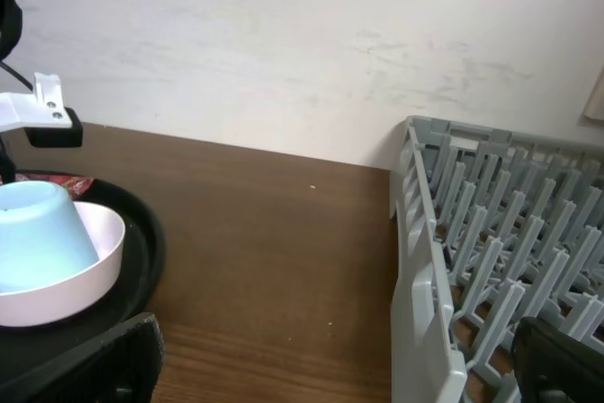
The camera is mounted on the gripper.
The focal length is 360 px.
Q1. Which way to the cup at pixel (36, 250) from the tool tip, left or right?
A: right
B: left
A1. B

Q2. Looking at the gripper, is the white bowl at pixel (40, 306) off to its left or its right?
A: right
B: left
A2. B

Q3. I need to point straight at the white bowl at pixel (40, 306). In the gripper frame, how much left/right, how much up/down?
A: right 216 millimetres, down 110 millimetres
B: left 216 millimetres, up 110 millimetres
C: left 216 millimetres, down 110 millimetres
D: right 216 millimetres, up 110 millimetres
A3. C

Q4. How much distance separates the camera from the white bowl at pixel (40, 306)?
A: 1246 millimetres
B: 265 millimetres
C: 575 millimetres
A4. B

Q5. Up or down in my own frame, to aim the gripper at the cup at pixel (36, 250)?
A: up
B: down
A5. B

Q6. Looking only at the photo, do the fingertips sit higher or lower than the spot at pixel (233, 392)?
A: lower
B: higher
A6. B

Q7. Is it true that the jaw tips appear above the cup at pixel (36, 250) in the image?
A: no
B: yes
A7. A

